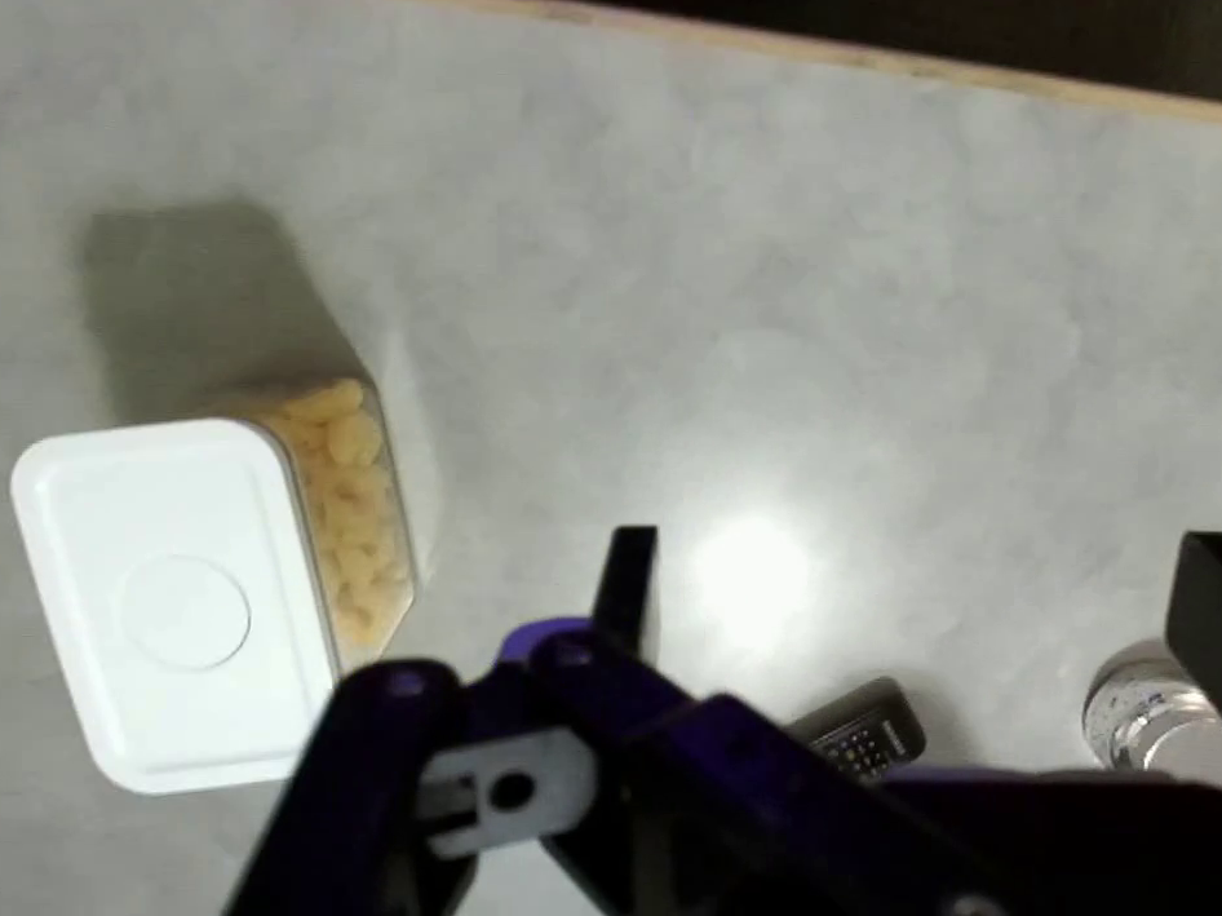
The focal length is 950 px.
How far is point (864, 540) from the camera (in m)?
0.579
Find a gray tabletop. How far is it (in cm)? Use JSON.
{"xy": [889, 296], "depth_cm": 53.4}
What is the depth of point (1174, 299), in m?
0.532
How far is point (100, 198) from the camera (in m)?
0.499
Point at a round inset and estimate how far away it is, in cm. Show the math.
Location: (182, 611)
Edge pixels: (136, 565), (229, 658)
Span in pixels = √((229 - 136)² + (658 - 565)²) = 132 px
Real span ≈ 5.1 cm
Depth = focal length · real span / span in pixels = 950 · 5.1 / 132 = 36.7 cm
